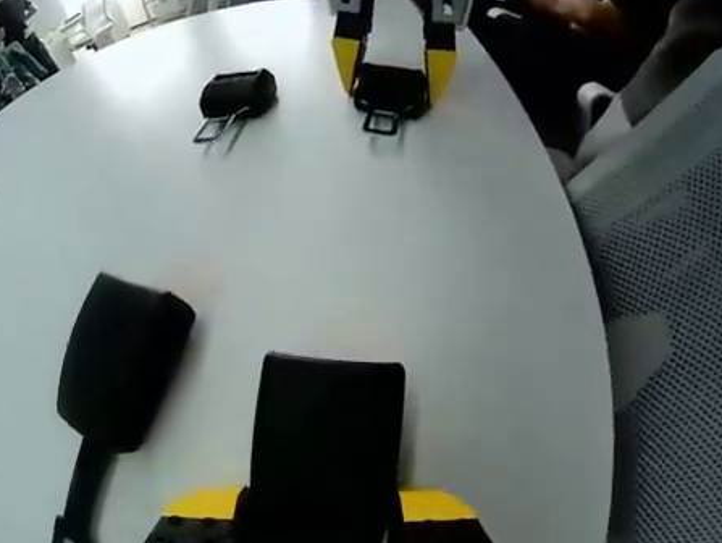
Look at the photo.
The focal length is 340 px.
What's the z-distance of point (509, 396) from the camera in centimetres?
=> 13.6
camera to point (281, 152) longer than camera to point (587, 314)? Answer yes or no.
=> yes
Tell me if point (125, 259) is nearer to the camera than 9 cm. Answer yes or no.
=> no
